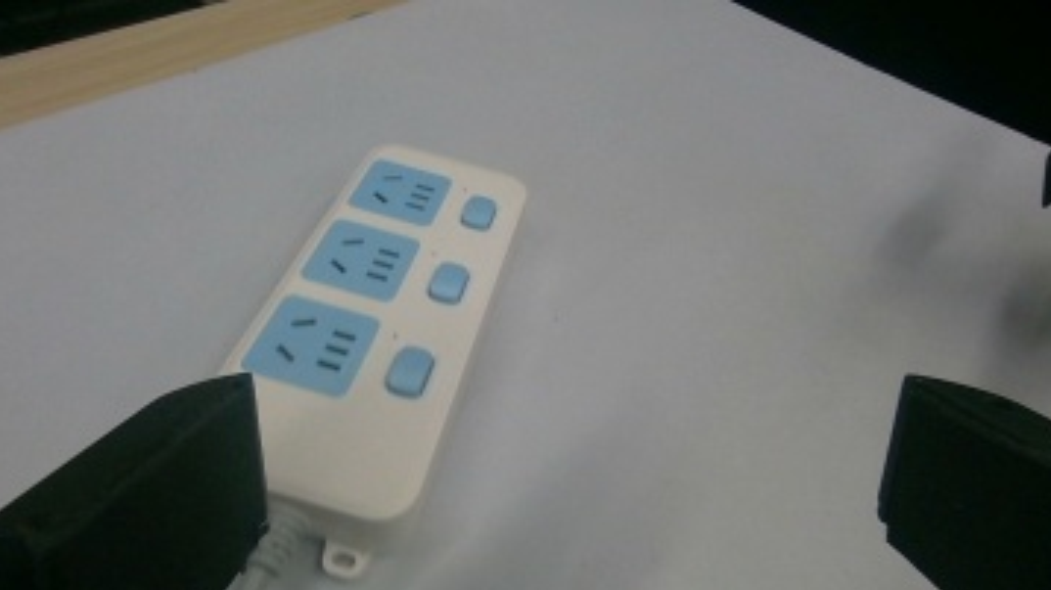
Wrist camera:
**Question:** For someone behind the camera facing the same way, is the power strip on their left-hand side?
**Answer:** yes

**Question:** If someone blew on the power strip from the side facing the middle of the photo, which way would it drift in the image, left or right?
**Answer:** left

